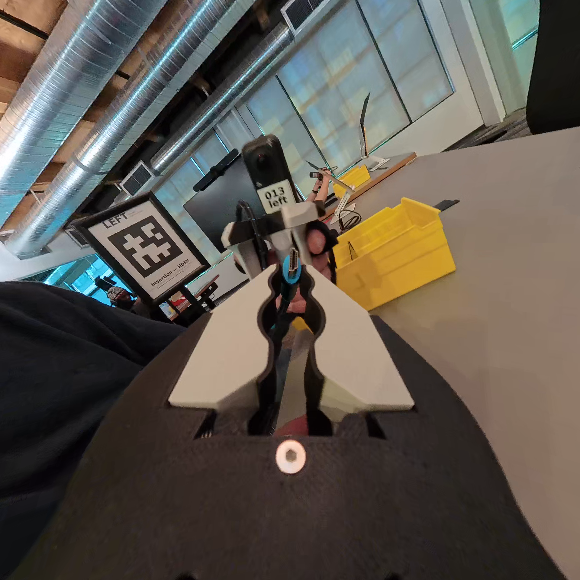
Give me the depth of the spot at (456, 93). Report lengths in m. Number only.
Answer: 4.053
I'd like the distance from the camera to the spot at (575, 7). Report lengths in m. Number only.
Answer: 0.721
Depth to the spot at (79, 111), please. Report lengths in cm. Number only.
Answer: 249.1
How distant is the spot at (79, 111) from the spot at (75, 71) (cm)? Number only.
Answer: 45.5
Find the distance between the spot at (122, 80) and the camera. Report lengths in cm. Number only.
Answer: 312.5
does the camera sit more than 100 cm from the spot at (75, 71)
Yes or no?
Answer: yes
